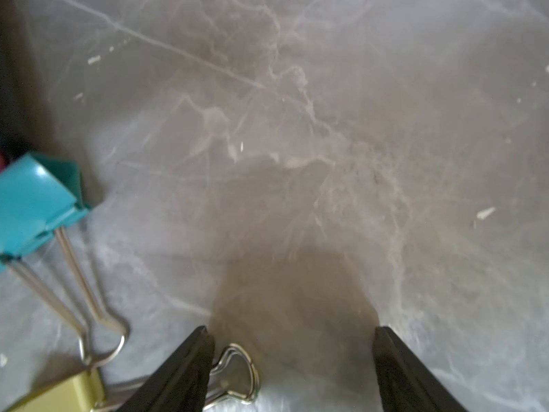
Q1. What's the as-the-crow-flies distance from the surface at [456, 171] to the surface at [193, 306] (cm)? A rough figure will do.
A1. 13cm.

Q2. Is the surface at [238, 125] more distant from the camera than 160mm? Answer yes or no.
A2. No.

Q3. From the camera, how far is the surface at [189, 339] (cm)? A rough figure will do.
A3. 9cm.

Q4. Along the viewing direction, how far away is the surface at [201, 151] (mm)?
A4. 106mm.

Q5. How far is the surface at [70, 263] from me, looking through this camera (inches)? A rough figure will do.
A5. 4in.

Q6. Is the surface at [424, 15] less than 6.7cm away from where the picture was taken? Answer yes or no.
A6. No.

